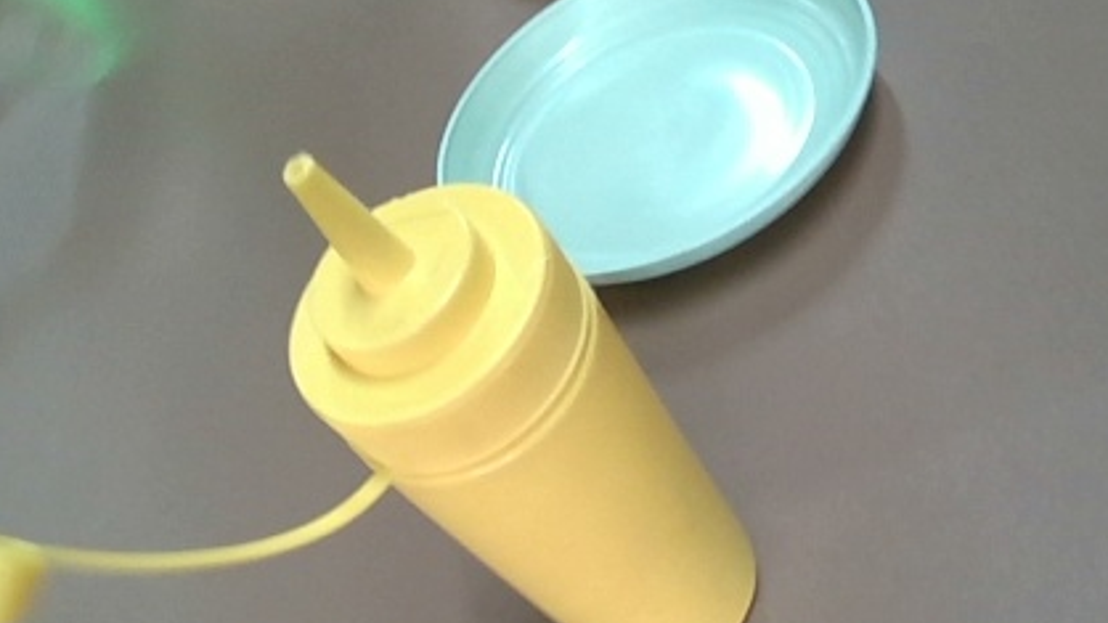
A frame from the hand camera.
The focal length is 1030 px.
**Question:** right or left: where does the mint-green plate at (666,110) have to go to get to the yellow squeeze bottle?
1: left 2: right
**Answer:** 1

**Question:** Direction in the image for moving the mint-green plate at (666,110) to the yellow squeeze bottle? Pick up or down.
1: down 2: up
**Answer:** 1

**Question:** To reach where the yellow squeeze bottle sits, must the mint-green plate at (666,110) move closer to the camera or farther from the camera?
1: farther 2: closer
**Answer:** 2

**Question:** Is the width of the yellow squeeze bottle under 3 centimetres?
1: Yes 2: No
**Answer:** 2

